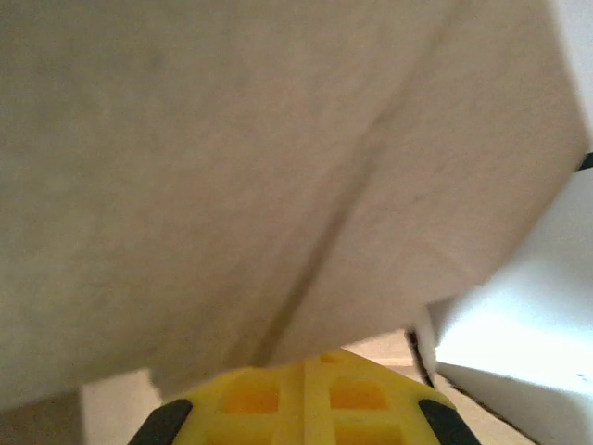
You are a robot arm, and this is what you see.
nearer of the surface at 503,389 and the surface at 323,374: the surface at 323,374
depth reading for the surface at 454,197: 0.104 meters
range delta the surface at 427,309 minus the surface at 588,198: 0.027 meters
